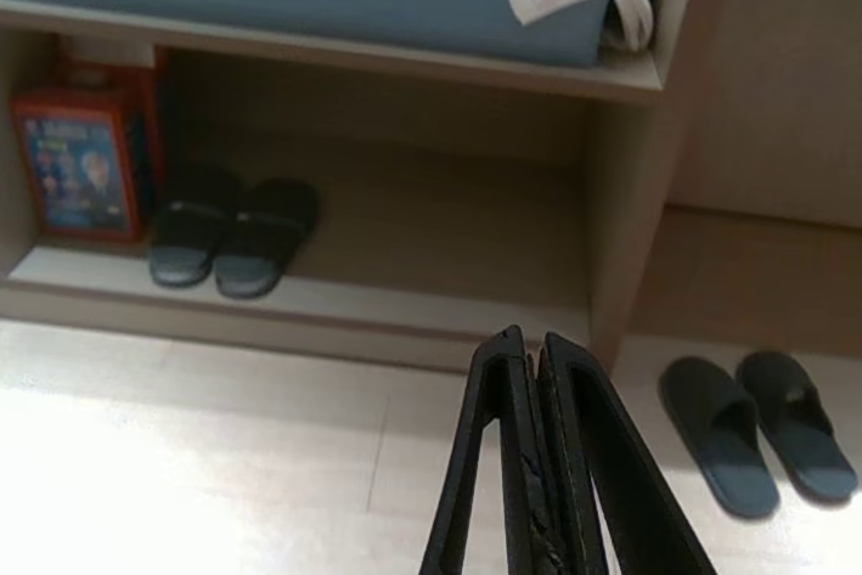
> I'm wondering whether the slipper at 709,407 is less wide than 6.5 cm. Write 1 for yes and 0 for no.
0
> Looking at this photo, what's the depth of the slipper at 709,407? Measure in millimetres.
That's 1020 mm.
